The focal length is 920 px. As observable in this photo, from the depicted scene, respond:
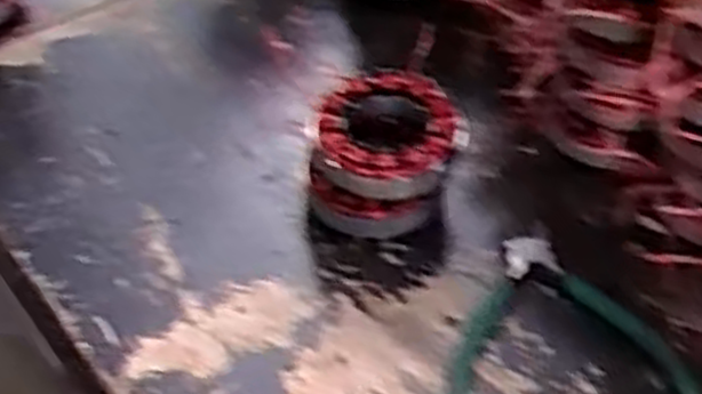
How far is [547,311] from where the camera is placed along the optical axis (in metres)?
0.517

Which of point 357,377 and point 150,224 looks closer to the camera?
point 357,377

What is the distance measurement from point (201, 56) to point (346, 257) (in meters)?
0.269

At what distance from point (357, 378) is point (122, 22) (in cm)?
39.1

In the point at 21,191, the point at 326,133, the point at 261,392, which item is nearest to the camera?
the point at 261,392

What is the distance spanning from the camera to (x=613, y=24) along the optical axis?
1.726 feet

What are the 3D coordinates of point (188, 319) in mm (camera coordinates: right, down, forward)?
(-90, 68, 520)

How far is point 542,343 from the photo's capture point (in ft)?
1.642

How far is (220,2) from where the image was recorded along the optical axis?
74.4 centimetres

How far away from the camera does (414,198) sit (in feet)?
1.771

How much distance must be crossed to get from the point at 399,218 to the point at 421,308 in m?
0.057

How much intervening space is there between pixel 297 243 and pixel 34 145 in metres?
0.187

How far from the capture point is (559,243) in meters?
0.544

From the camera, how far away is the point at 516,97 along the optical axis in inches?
21.58

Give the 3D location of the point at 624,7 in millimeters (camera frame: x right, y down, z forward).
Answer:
(158, -110, 523)

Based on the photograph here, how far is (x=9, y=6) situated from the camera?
2.345 ft

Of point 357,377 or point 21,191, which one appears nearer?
point 357,377

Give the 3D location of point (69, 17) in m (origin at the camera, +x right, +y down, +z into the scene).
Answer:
(-0.212, -0.135, 0.732)

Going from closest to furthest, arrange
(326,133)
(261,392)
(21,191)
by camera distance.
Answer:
(261,392)
(326,133)
(21,191)

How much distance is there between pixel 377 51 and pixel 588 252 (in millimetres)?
204

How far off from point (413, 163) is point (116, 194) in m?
0.200

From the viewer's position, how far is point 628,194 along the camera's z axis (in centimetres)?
52.8

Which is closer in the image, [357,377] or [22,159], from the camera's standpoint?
[357,377]
